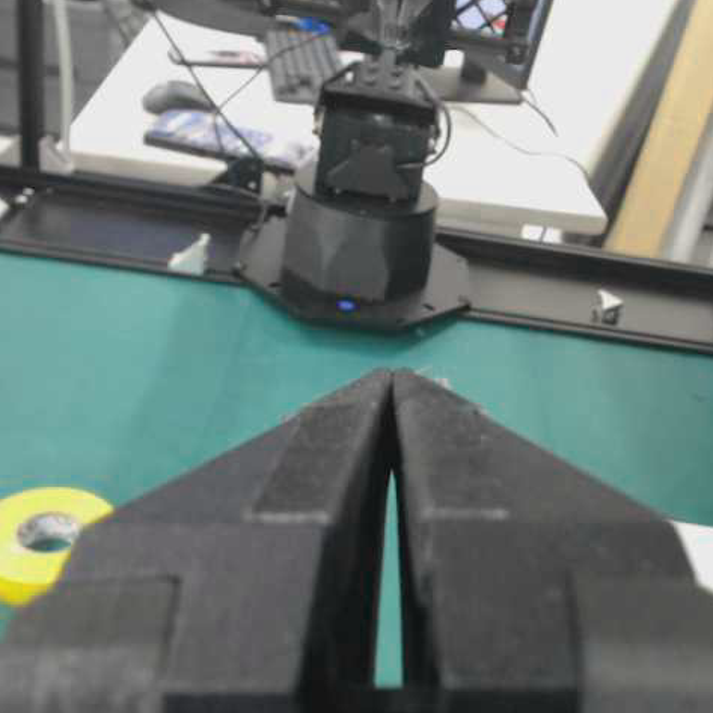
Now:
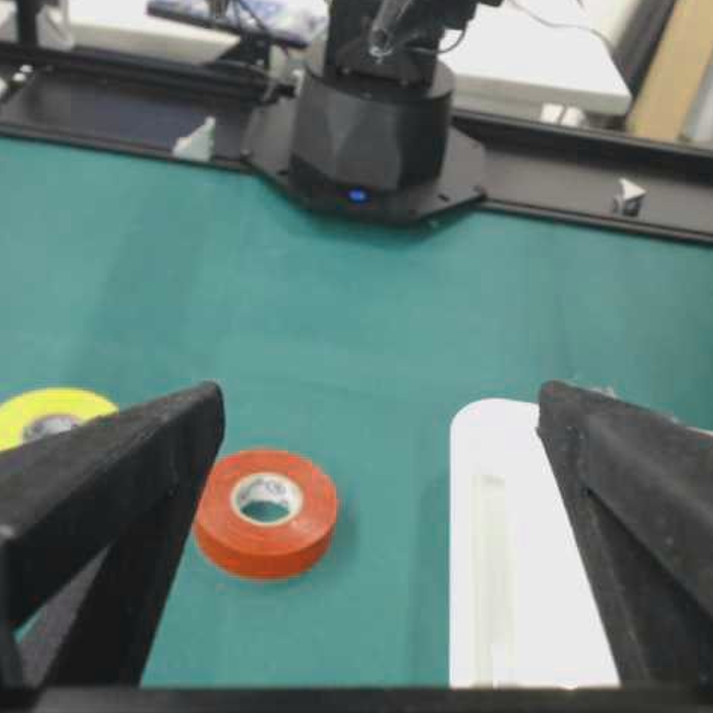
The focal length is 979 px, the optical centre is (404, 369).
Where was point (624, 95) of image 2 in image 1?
[601, 217]
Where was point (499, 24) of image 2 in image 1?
[479, 152]
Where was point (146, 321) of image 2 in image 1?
[140, 424]
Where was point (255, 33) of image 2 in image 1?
[248, 159]
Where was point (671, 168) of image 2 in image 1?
[647, 280]
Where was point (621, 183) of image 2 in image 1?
[600, 294]
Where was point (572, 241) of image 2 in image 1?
[554, 348]
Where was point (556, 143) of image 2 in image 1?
[536, 258]
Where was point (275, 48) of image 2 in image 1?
[266, 174]
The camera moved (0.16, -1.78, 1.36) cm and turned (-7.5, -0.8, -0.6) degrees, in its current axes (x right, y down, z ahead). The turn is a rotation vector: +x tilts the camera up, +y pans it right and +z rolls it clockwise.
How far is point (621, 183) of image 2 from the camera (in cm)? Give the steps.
In image 1: (600, 294)
Lens distortion: small
Without the rotation = (600, 294) rotated by (7.5, 0.8, 0.6) degrees = (620, 165)
Disparity in y = 165 - 183 = -18 px
Pixels from centre = 165 - 369 = -204 px
Depth = (focal length * move down - pixels from centre * move ahead) / disparity = (979 * (-1.78) - (-204) * 1.36) / (-18) = (-1742.62 - (-277.44)) / (-18) = -1465.18 / (-18) = 81.4 cm
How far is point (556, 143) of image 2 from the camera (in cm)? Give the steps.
In image 1: (536, 258)
Lens distortion: small
Without the rotation = (536, 258) rotated by (7.5, 0.8, 0.6) degrees = (555, 127)
Disparity in y = 127 - 143 = -16 px
Pixels from centre = 127 - 369 = -242 px
Depth = (focal length * move down - pixels from centre * move ahead) / disparity = (979 * (-1.78) - (-242) * 1.36) / (-16) = (-1742.62 - (-329.12)) / (-16) = -1413.5 / (-16) = 88.3 cm
